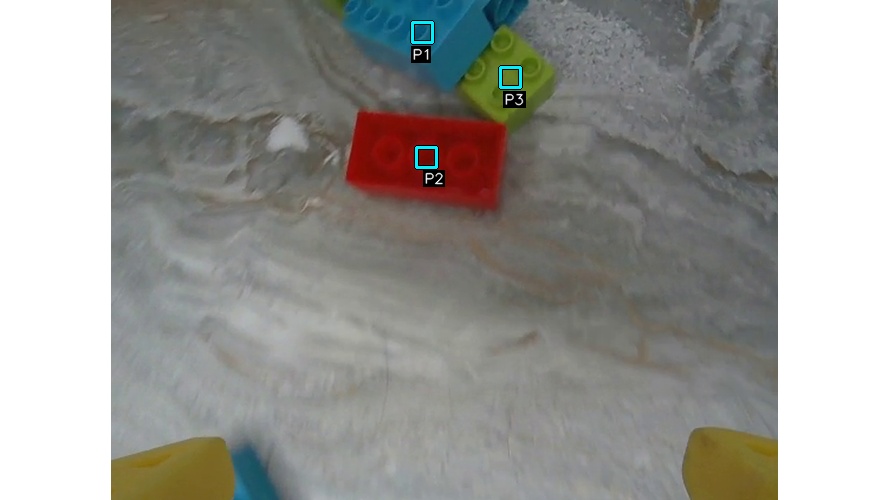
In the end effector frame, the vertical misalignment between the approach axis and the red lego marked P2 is 4 centimeters up.
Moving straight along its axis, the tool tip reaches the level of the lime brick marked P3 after 14 centimeters.
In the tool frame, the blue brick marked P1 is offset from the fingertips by 1 centimeter left, 8 centimeters up and 14 centimeters forward.
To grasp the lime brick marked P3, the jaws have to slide right.
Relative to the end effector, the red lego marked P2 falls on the left.
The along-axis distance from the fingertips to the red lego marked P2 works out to 13 centimeters.
